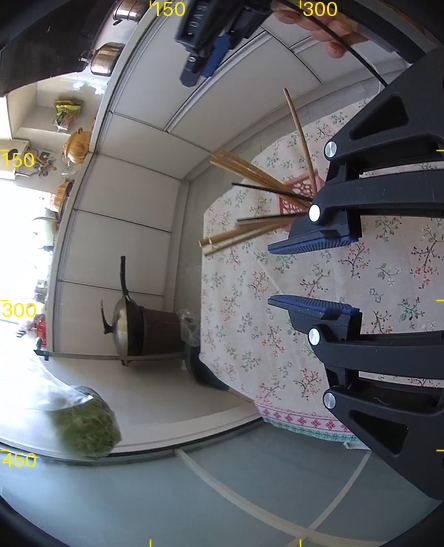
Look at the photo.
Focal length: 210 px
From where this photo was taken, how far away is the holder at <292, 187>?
Approximately 28.6 centimeters

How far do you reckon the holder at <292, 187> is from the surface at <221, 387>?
Approximately 84.1 centimeters

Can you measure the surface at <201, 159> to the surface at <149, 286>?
Approximately 83.2 centimeters

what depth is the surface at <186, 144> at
Approximately 100.3 centimeters

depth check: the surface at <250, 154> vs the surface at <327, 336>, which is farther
The surface at <250, 154>

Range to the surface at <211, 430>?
Approximately 32.7 centimeters

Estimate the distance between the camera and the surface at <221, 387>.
Approximately 83.3 centimeters

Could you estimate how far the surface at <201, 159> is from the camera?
Approximately 115.1 centimeters

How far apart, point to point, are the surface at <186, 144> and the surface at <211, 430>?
Approximately 124.1 centimeters

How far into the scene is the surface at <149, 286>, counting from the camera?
Approximately 120.0 centimeters

